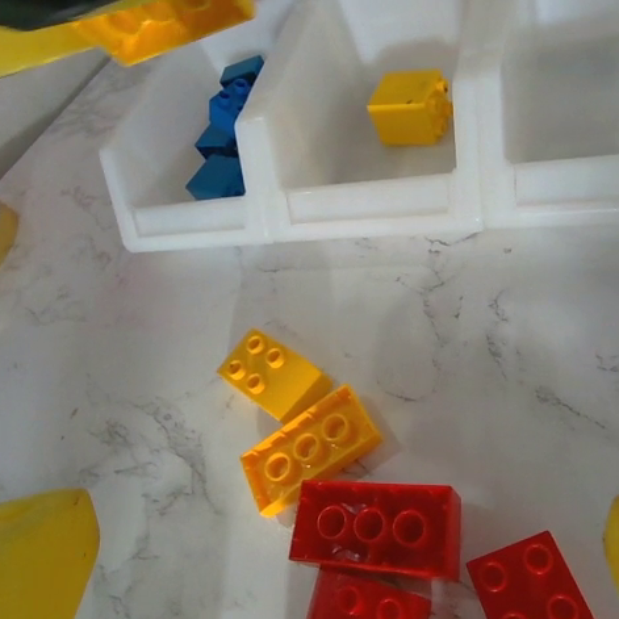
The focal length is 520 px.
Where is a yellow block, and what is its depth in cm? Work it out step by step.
Location: (410, 111)
Edges: (408, 72), (410, 144)
Apparent span = sqrt((410 - 408)^2 + (144 - 72)^2) = 72 px
Physical span ≈ 4.3 cm
Depth = focal length * physical span / apparent span = 520 * 4.3 / 72 = 31.1 cm
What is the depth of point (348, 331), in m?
0.279
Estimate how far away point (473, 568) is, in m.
0.179
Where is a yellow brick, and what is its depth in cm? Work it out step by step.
Location: (274, 375)
Edges: (256, 402), (295, 352)
Apparent span = sqrt((295 - 256)^2 + (402 - 352)^2) = 63 px
Physical span ≈ 3.1 cm
Depth = focal length * physical span / apparent span = 520 * 3.1 / 63 = 25.6 cm
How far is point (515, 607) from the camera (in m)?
0.167
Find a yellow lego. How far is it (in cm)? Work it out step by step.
Location: (335, 433)
Edges: (251, 489), (364, 412)
Apparent span = sqrt((364 - 251)^2 + (489 - 412)^2) = 137 px
Physical span ≈ 6.3 cm
Depth = focal length * physical span / apparent span = 520 * 6.3 / 137 = 23.9 cm
